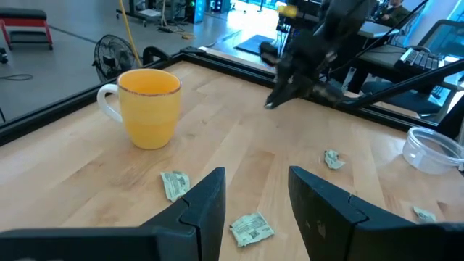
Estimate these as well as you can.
the cup seen at 152,127 approach depth from the fingertips (mm) ... 219
sideways alignment to the cup seen at 152,127 (mm; use signs: + is right) ... -127
fingertip plane to the black frame rail seen at 31,122 (mm) ... 234
the black frame rail seen at 31,122 sideways distance from gripper (mm; use signs: + is right) ... -314
